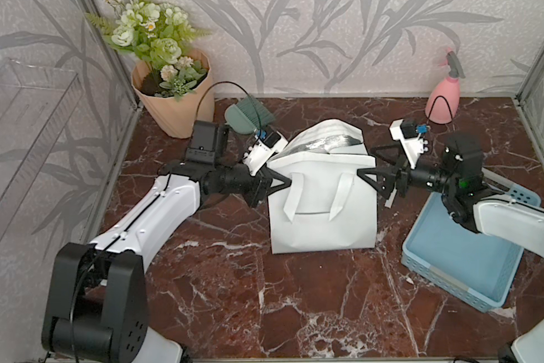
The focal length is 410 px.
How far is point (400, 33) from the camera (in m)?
1.118
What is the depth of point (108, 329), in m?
0.436
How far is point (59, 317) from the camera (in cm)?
44.7
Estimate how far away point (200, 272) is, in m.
0.894
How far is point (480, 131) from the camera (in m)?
1.166
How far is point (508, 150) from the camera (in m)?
1.115
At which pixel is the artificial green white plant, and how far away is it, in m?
(171, 72), 1.012 m
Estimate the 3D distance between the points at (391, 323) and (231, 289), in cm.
33.9
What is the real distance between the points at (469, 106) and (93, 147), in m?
1.053
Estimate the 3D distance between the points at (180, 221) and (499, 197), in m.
0.504
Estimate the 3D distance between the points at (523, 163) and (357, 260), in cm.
52.6
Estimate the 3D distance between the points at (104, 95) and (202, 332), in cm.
68.3
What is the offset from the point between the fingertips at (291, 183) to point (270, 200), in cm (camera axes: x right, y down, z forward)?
-4.2, 3.3, -0.6
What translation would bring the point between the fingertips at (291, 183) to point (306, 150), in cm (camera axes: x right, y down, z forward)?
3.2, -6.7, 0.1
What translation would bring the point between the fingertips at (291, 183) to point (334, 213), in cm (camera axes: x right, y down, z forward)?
8.7, 5.9, -0.8
